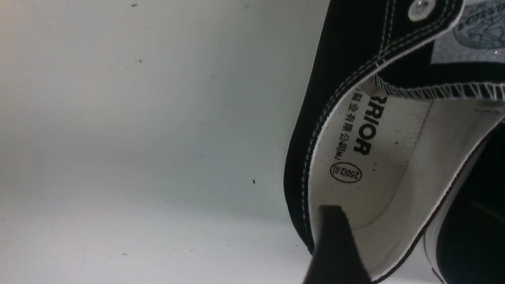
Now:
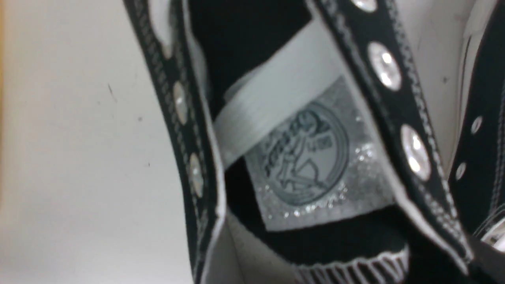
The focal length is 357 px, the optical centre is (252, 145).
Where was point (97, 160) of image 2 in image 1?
[74, 48]
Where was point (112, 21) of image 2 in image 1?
out of view
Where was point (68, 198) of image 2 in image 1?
[34, 92]
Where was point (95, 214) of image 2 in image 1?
[68, 115]
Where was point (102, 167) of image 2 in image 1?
[80, 56]
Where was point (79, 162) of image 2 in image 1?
[51, 47]
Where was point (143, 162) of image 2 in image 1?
[132, 56]
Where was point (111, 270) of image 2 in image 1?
[83, 184]
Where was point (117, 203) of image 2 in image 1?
[96, 104]
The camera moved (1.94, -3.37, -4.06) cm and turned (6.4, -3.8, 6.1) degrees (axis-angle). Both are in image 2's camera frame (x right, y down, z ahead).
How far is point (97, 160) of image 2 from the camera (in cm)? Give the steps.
In image 1: (74, 48)
Lens distortion: small
Corrected for the turn = (74, 48) rotated by (-6.4, 3.8, -6.1) degrees = (99, 109)
Disparity in y = 109 - 160 = -51 px
Pixels from centre = 109 - 145 = -36 px
Depth = (focal length × move down - pixels from centre × move ahead) / disparity = (357 × (-3.37) - (-36) × (-4.06)) / (-51) = (-1203.09 - 146.16) / (-51) = -1349.25 / (-51) = 26.5 cm
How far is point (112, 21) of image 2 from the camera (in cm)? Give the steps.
In image 1: out of view, so can't triangulate
Depth by eye ≈ 25.0 cm
